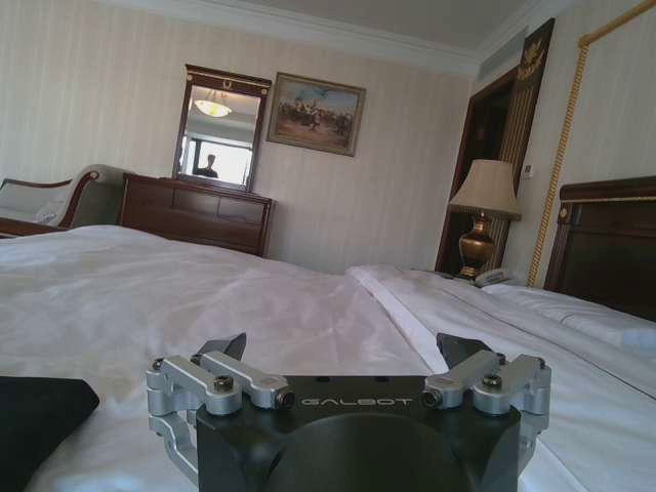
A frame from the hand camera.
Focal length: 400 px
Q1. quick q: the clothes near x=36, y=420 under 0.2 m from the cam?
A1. nope

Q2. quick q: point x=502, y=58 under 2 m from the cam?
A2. nope

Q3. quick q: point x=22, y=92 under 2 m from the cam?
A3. nope

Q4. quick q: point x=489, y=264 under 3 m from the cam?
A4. yep

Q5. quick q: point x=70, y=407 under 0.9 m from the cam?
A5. yep

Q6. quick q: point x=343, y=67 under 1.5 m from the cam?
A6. nope

